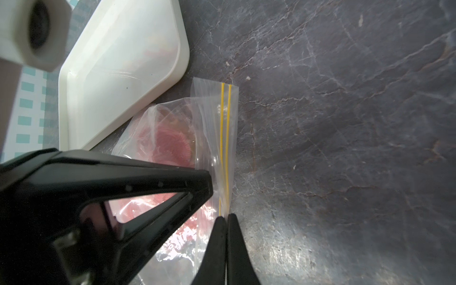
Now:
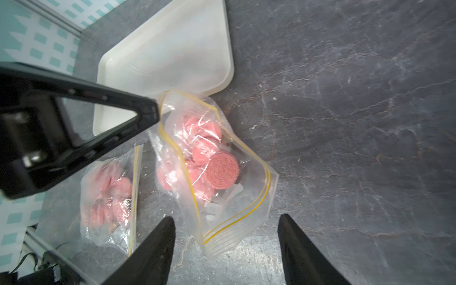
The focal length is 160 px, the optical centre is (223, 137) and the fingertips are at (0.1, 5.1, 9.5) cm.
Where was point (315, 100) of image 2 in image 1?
[307, 67]
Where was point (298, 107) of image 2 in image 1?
[283, 83]
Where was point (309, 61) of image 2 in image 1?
[291, 8]
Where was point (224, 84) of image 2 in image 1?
[177, 73]
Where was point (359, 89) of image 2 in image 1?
[383, 32]
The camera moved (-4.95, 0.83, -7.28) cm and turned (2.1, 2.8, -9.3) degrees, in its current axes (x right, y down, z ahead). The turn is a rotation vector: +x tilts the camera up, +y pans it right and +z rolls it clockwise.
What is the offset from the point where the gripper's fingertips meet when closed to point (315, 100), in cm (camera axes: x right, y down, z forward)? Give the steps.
Same point in image 1: (307, 67)
Lens distortion: small
Corrected for the turn = (307, 67) rotated by (-2.1, -2.8, 9.3) degrees = (306, 89)
Disparity in y = 89 - 100 = -11 px
Pixels from centre = 89 - 137 = -48 px
Depth = (focal length * move down - pixels from centre * move ahead) / disparity = (160 * 0.83 - (-48) * (-7.28)) / (-11) = (132.8 - 349.44) / (-11) = -216.64 / (-11) = 19.7 cm
Right of the camera ~ 11.3 cm
Down from the camera ~ -4.3 cm
Offset = (right, down, depth) - fingertips = (11.3, -4.3, 19.7) - (0.1, 5.1, 9.5) = (11.2, -9.4, 10.2) cm
If I closed now, would that point be between the fingertips? no
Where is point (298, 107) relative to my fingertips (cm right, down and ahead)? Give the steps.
Same point in image 1: (283, 83)
Lens distortion: small
Corrected for the turn = (283, 83) rotated by (-2.1, -2.8, 9.3) degrees = (281, 100)
Disparity in x = 281 - 298 = -17 px
Pixels from centre = 281 - 223 = 58 px
Depth = (focal length * move right - pixels from centre * move ahead) / disparity = (160 * (-4.95) - 58 * (-7.28)) / (-17) = (-792 - (-422.24)) / (-17) = -369.76 / (-17) = 21.8 cm
Right of the camera ~ 10.1 cm
Down from the camera ~ -3.9 cm
Offset = (right, down, depth) - fingertips = (10.1, -3.9, 21.8) - (0.1, 5.1, 9.5) = (10.0, -9.0, 12.3) cm
If I closed now, would that point be between the fingertips? no
